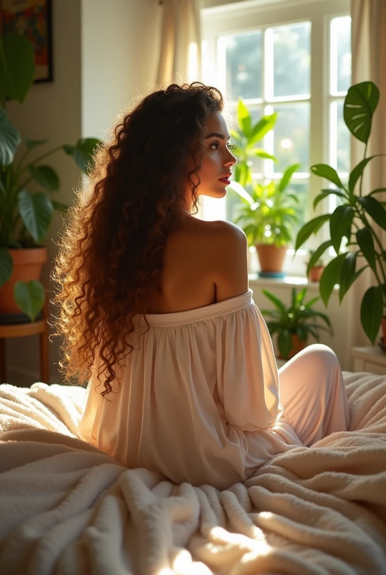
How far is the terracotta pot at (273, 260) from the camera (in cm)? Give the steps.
Endpoints: (255, 248), (287, 248)
Physical size ≈ 18.4 cm
Apparent size = 287 - 255 = 32 px
Focal length ≈ 630 px
Distance = focal length × physical size / apparent size = 630 × 18.4 / 32 = 362.2 cm
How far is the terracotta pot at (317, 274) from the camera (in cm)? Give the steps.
Endpoints: (319, 265), (312, 282)
Physical size ≈ 10.7 cm
Apparent size = √((319 - 312)² + (282 - 265)²) = 18 px
Distance = focal length × physical size / apparent size = 630 × 10.7 / 18 = 374.5 cm
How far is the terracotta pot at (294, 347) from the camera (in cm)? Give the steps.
Endpoints: (278, 358), (301, 339)
Physical size ≈ 15.7 cm
Apparent size = √((301 - 278)² + (358 - 339)²) = 30 px
Distance = focal length × physical size / apparent size = 630 × 15.7 / 30 = 329.7 cm
